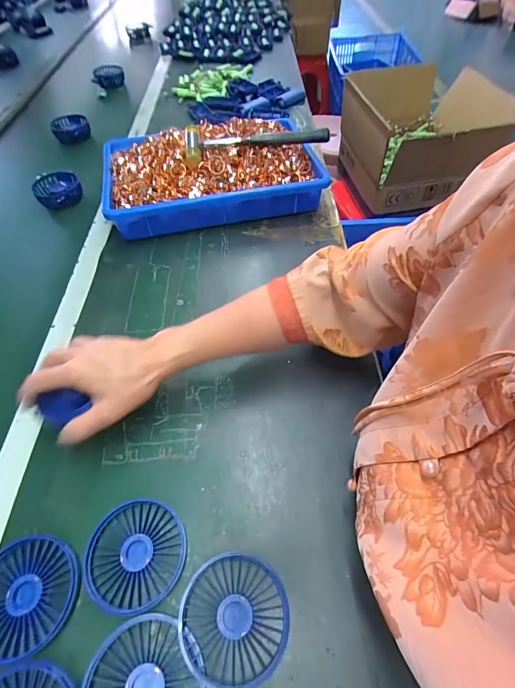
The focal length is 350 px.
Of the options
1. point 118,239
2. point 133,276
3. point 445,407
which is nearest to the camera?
point 445,407

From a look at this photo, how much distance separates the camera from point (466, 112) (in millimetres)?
1105

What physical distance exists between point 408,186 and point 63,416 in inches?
35.73

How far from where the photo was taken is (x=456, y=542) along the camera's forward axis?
20.3 centimetres

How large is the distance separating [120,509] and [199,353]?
16.7 centimetres

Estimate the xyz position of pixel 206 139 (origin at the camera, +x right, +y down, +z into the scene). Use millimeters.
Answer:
(-86, -343, 581)

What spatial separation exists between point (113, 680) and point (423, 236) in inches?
16.32

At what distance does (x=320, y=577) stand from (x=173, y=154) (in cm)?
61.9

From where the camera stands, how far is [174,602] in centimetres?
29.7

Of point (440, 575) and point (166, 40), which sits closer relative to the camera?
point (440, 575)

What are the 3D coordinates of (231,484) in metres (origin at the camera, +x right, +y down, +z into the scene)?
(-0.026, 0.142, 0.352)

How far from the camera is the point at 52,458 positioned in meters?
0.359

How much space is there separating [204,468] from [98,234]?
449mm

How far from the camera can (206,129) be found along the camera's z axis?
0.603m

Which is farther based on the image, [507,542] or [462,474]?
[462,474]

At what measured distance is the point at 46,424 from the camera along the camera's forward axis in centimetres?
35.8

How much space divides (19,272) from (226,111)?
1.988 ft

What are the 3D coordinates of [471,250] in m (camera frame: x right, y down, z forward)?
(0.146, -0.064, 0.236)

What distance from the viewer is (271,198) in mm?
560

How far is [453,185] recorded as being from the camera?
2.886 feet

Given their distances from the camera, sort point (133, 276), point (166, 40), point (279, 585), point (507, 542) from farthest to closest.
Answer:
point (166, 40) → point (133, 276) → point (279, 585) → point (507, 542)

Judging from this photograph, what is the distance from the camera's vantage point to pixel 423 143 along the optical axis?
0.747 m

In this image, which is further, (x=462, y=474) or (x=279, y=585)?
(x=279, y=585)
